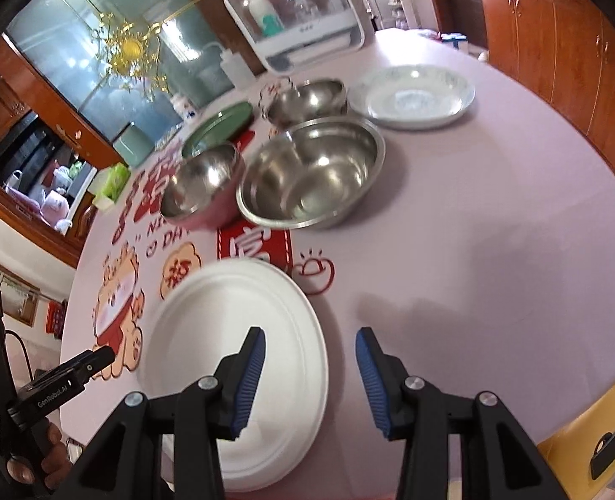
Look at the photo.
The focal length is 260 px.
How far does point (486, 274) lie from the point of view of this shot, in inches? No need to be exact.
~7 inches.

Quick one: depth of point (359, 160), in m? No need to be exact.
~0.25 meters.

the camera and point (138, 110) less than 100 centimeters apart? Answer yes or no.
Yes.

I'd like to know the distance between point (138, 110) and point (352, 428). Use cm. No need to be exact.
~97 centimeters.

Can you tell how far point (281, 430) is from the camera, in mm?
~164 millimeters.

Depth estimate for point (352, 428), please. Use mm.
~151 millimeters.

